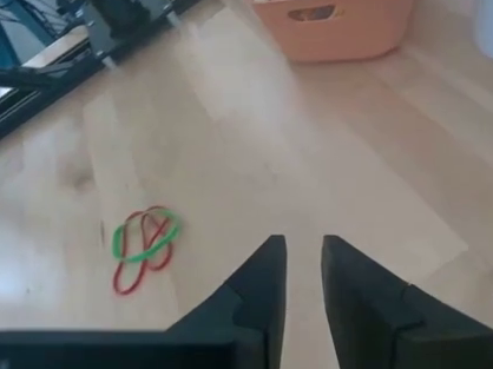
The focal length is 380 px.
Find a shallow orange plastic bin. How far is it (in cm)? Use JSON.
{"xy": [361, 31], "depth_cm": 31.8}
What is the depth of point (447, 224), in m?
0.242
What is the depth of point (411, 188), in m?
0.265
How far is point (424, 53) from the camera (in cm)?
32.6
